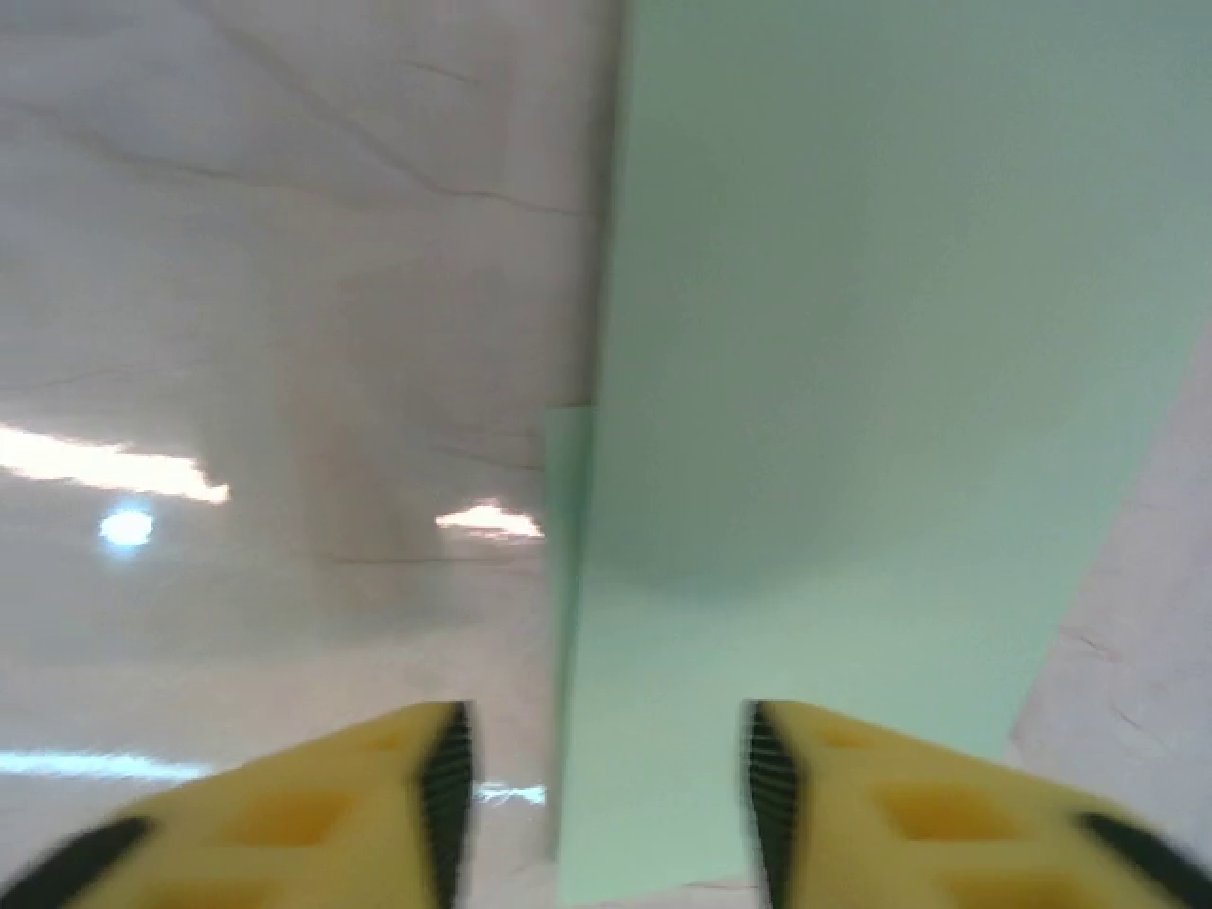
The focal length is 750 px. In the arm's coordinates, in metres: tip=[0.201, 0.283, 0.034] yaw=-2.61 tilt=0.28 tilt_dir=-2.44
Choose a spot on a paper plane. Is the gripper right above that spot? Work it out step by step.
Paper plane: pixel (853, 379)
Going straight down, the gripper lands at: (563, 624)
Offset right in the picture ≈ 0.045 m
Offset up in the picture ≈ 0.036 m
Picture right, in the arm's axes = (cos(yaw), sin(yaw)) = (cos(-2.61), sin(-2.61)) = (-0.862, -0.507)
Picture up, in the arm's axes = (-sin(yaw), cos(yaw)) = (0.507, -0.862)
Move = offset right × picture right + offset up × picture up = 0.045 × (-0.862, -0.507) + 0.036 × (0.507, -0.862) = (-0.021, -0.054) m
Target = tip + move = (0.201, 0.283) + (-0.021, -0.054) = (0.180, 0.229) m
Length of the move = √((-0.021)² + (-0.054)²) = 0.058 m
Lined up (within 0.02 m)? 0.058 ≥ 0.02, so no
